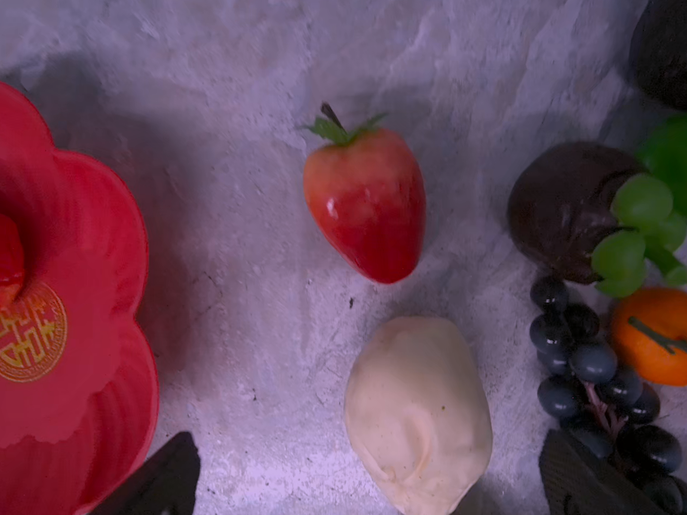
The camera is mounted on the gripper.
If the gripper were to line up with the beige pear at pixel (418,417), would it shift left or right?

right

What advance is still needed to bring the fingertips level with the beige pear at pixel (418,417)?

roughly 3.7 cm

